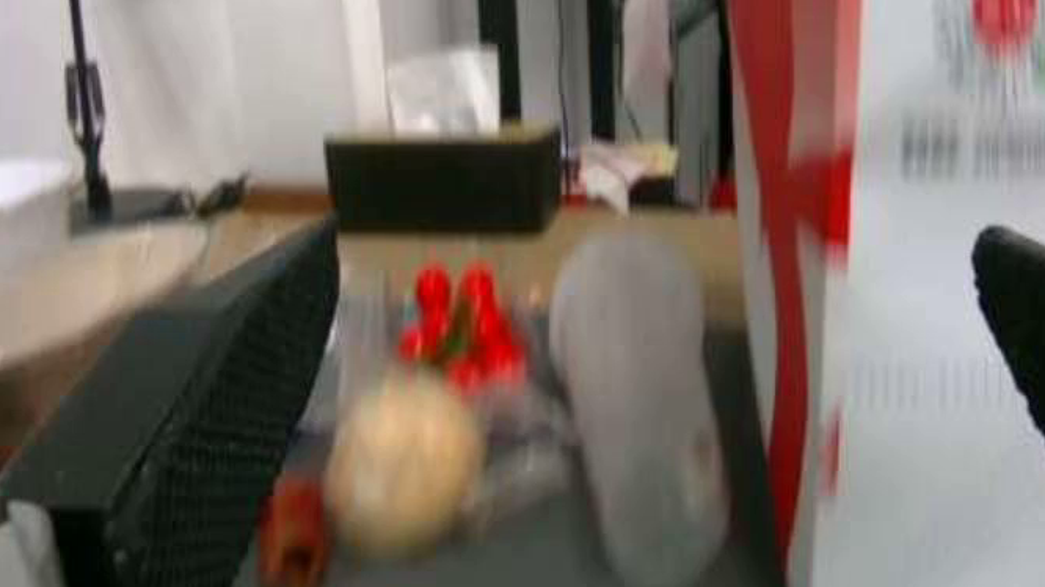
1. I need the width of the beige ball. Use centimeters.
6.5 cm wide.
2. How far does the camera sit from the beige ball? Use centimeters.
That's 36.3 cm.
